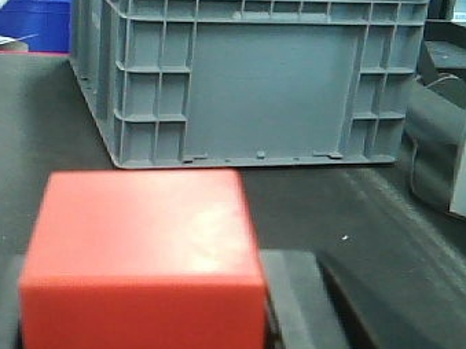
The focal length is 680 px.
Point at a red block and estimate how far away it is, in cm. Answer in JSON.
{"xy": [145, 287], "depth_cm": 8.5}
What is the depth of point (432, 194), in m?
0.839
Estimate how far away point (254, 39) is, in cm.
83.3
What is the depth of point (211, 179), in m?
0.111
